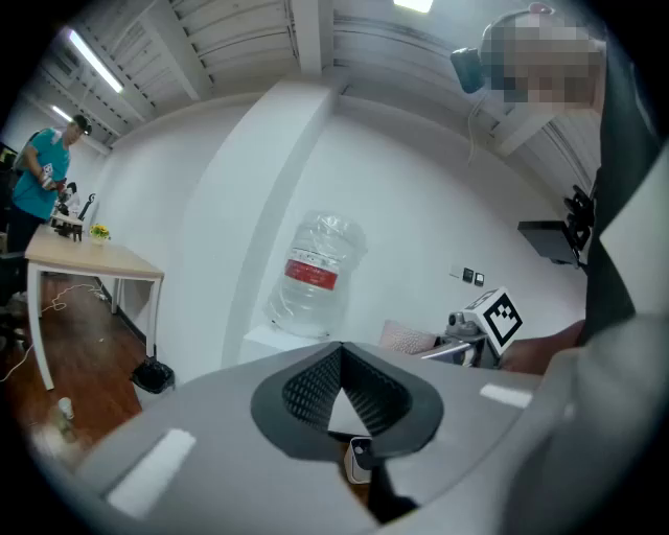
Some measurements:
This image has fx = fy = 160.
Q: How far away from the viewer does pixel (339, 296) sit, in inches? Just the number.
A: 21.8
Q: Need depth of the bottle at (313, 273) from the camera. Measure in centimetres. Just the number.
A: 50.9
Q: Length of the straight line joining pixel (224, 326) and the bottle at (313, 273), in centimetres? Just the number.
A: 54.3
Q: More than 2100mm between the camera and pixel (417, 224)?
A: No.
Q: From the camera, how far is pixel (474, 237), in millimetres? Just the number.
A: 1048
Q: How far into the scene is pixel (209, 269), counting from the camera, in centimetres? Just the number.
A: 66.0
